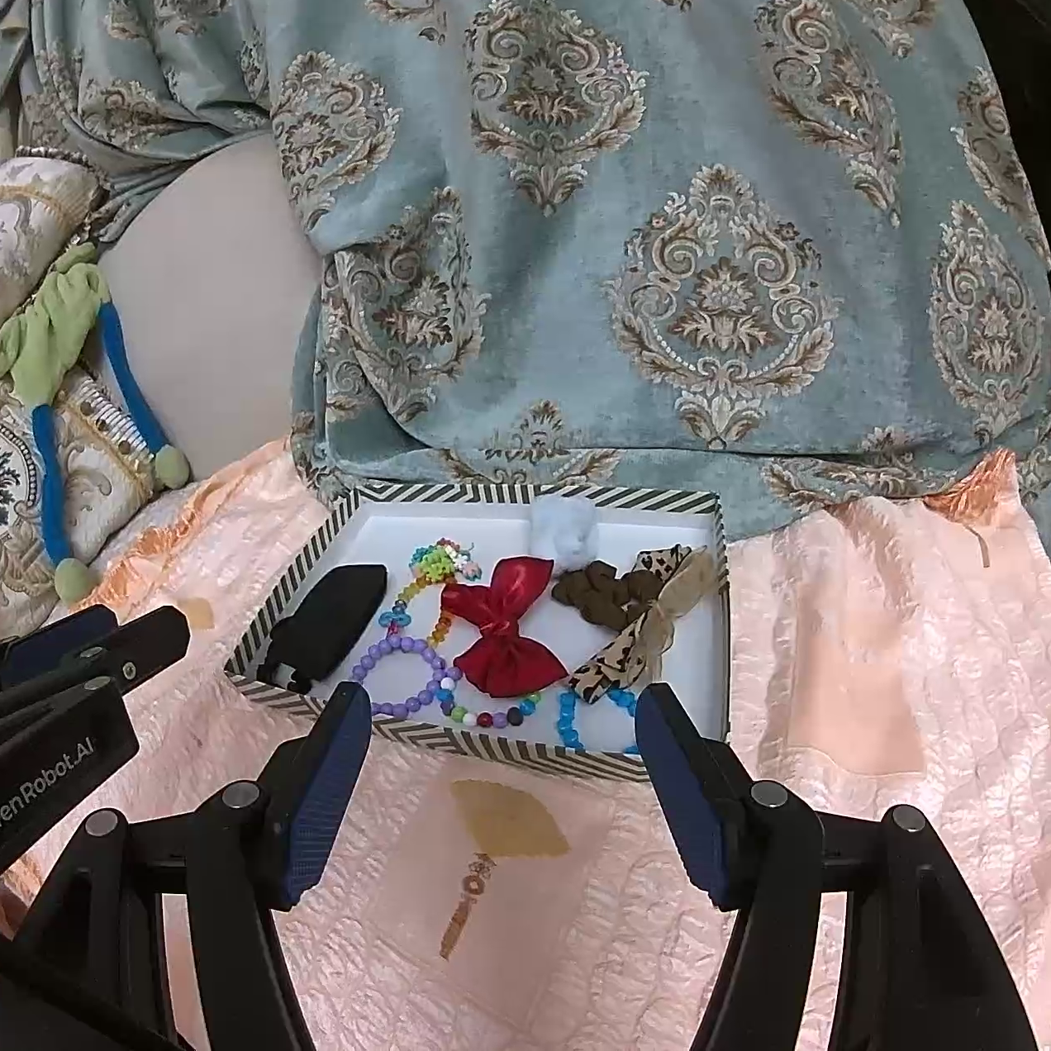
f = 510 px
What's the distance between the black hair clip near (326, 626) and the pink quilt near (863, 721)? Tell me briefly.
About 359 millimeters, straight-line.

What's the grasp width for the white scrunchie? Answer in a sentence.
I'd put it at 51 millimeters.

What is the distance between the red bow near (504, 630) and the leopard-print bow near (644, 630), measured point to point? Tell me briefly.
About 87 millimeters, straight-line.

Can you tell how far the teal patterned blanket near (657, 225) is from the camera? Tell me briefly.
Roughly 368 millimeters from the viewpoint.

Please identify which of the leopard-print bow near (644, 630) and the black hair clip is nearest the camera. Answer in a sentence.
The closer one is the leopard-print bow.

